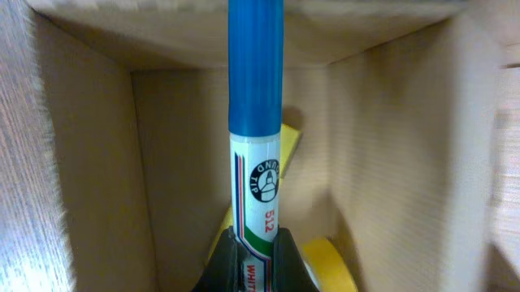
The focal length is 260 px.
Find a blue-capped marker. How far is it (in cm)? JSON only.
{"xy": [255, 21], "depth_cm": 6.4}
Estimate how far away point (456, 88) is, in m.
0.104
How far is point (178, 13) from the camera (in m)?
0.083
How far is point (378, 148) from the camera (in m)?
0.144
